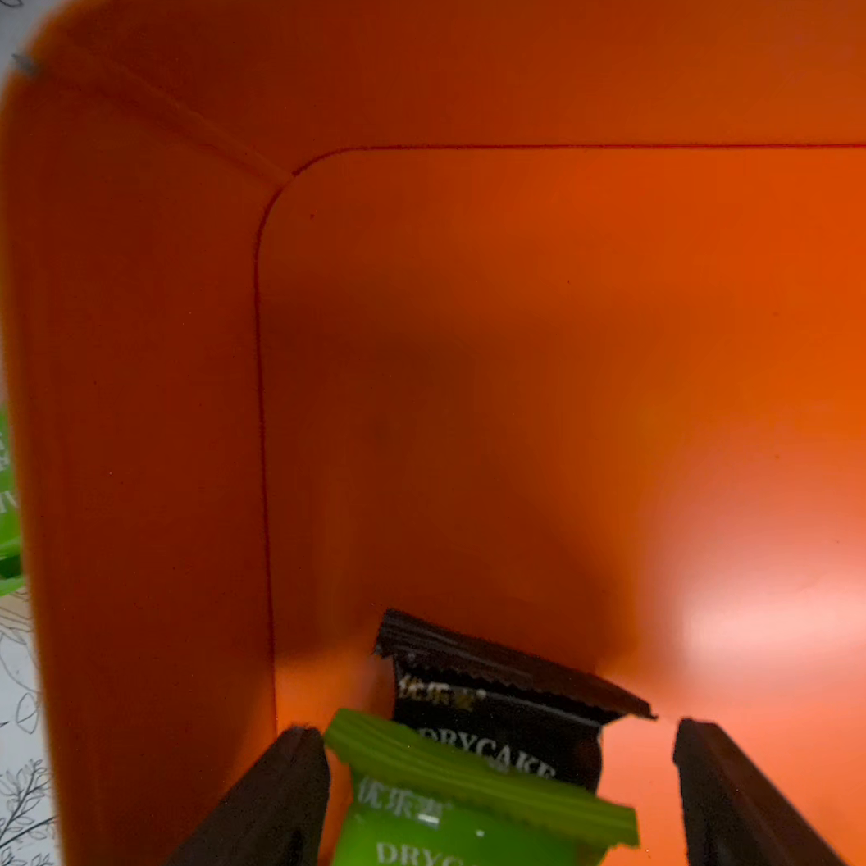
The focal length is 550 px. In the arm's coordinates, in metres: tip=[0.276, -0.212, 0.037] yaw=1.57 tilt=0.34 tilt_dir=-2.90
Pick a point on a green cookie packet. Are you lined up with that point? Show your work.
Green cookie packet: at (461, 861)
Where the gripper would land: (486, 745)
Error right in the picture ≈ -0.003 m
Error up in the picture ≈ -0.011 m
Picture right, in the arm's axes = (cos(yaw), sin(yaw)) = (cos(1.57), sin(1.57)) = (0.001, 1.000)
Picture up, in the arm's axes = (-sin(yaw), cos(yaw)) = (-1.000, 0.001)
Move = error right × picture right + error up × picture up = -0.003 × (0.001, 1.000) + (-0.011) × (-1.000, 0.001) = (0.011, -0.003) m
Goal = tip + move = (0.276, -0.212) + (0.011, -0.003) = (0.287, -0.215) m
Length of the move = √(0.011² + (-0.003)²) = 0.011 m
Lined up (within 0.02 m)? 0.011 < 0.02, so yes
